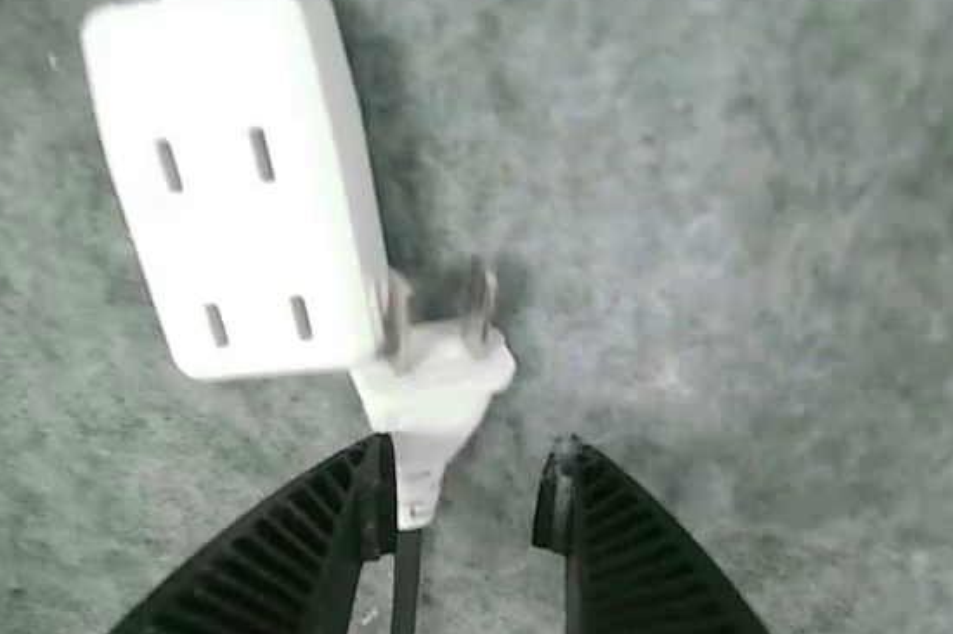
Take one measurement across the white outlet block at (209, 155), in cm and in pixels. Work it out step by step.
True size: about 3.2 cm
Edges: (111, 175), (361, 125)
Size in the image = sqrt((361 - 111)^2 + (175 - 125)^2) = 255 px
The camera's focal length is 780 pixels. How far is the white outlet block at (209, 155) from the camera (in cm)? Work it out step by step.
Depth = focal length * true size / size in the image = 780 * 3.2 / 255 = 9.8 cm
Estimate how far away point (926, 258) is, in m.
0.115
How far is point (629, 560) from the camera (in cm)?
10.1
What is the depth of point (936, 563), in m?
0.141
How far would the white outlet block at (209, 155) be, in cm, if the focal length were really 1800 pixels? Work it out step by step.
Depth = focal length * true size / size in the image = 1800 * 3.2 / 255 = 22.6 cm
